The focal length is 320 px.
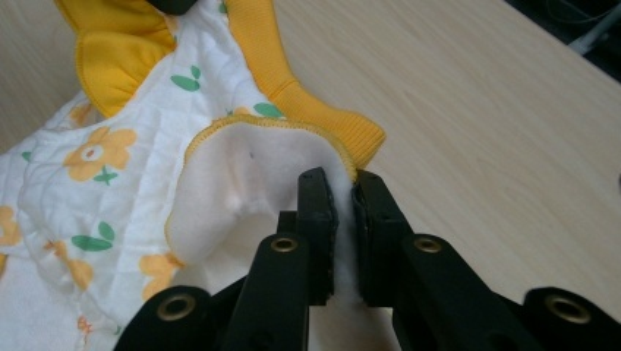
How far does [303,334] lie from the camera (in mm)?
49

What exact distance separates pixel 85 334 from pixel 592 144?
0.350 metres

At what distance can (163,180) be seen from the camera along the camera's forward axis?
11.2cm

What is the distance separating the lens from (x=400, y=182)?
0.694ft

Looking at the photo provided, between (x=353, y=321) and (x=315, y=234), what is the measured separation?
0.386 feet

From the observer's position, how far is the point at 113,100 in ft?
0.457

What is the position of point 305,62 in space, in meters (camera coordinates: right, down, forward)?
(-0.004, -0.089, 0.249)

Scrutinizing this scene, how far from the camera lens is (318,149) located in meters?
0.092

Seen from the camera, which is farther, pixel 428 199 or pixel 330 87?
pixel 330 87

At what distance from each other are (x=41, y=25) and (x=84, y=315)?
0.733 ft

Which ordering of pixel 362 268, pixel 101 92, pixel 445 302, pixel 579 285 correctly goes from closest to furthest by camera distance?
pixel 445 302, pixel 362 268, pixel 101 92, pixel 579 285

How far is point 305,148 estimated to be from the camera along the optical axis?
93 millimetres

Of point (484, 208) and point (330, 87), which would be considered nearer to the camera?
point (484, 208)

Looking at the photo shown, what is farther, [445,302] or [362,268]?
[362,268]

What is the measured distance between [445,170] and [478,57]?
12.3 centimetres

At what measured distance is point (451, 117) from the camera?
9.45 inches

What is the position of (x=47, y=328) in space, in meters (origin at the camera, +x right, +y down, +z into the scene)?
(-0.127, 0.074, 0.153)

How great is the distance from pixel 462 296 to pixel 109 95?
0.506 ft

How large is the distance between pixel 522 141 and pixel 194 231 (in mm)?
244

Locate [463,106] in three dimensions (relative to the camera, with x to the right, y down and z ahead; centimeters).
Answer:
(11.9, -5.4, 24.7)

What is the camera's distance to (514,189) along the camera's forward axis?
218 mm

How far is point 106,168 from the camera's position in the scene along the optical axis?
10.9 centimetres

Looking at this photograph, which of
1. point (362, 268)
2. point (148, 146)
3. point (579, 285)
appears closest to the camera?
point (362, 268)
